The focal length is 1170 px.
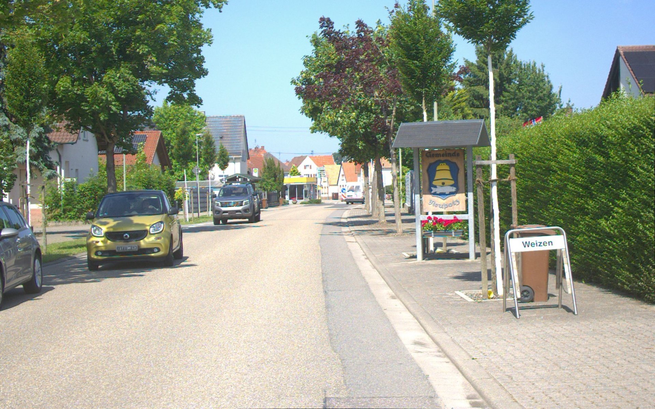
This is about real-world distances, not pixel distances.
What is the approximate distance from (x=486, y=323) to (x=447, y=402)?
4.34m

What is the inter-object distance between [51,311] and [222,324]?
3.05 m

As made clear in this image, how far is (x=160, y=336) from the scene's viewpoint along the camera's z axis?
12.0 meters

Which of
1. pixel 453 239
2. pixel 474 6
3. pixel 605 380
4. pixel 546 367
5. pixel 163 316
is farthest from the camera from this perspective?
pixel 453 239

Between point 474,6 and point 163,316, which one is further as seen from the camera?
point 474,6

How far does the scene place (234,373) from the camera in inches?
376

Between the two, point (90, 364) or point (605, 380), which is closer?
point (605, 380)

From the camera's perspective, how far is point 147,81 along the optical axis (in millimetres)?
39758

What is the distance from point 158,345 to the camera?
37.7 ft

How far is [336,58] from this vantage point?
1715 inches

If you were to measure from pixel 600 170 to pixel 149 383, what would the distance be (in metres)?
8.81

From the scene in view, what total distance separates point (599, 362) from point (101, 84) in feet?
116

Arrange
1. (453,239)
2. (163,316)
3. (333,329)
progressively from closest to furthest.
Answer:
(333,329)
(163,316)
(453,239)

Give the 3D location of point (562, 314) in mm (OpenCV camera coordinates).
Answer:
(2656, 1268, 13108)

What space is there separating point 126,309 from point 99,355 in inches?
168

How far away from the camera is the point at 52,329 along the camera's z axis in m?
12.9

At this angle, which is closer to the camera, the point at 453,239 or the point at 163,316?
the point at 163,316

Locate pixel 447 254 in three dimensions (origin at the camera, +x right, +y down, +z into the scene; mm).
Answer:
(2569, 1131, 24541)

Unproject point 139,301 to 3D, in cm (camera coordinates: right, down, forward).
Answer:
(-253, 136, 1585)

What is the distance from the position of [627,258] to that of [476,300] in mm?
1990

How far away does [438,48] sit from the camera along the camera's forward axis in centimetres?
2481

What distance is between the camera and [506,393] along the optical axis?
851 cm

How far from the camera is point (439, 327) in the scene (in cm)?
1259
